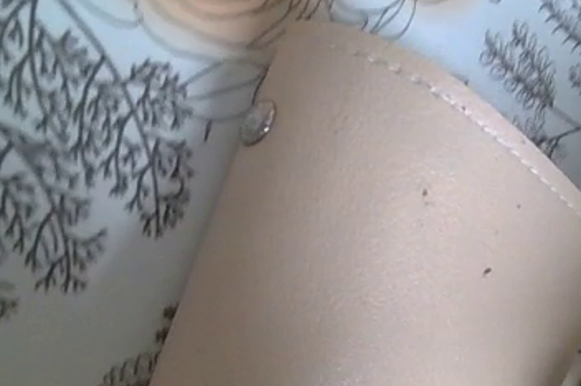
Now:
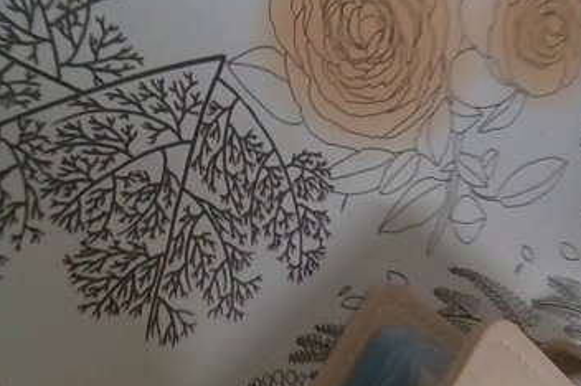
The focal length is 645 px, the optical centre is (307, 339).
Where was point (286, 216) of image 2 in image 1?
[131, 150]
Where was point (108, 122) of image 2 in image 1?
out of view
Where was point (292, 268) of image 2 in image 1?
[147, 218]
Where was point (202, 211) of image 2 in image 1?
[8, 145]
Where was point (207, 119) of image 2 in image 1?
[0, 12]
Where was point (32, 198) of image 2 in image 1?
out of view
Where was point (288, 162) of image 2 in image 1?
[125, 76]
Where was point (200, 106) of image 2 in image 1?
out of view
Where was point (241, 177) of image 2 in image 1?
[61, 96]
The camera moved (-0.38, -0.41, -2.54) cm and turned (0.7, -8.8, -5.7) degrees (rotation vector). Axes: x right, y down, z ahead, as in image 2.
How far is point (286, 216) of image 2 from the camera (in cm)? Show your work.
Same point in image 1: (131, 150)
Lens distortion: small
With the camera's turn undone = (131, 150) rotated by (-0.7, 8.8, 5.7) degrees = (253, 152)
Disparity in y = 152 - 216 = -64 px
Pixels from centre = 152 - 339 = -187 px
Depth = (focal length * move down - pixels from centre * move ahead) / disparity = (645 * (-0.41) - (-187) * (-2.54)) / (-64) = (-264.45 - 474.98) / (-64) = -739.43 / (-64) = 11.6 cm
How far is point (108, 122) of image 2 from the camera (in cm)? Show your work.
Same point in image 1: out of view, so can't triangulate
Depth ≈ 9.9 cm
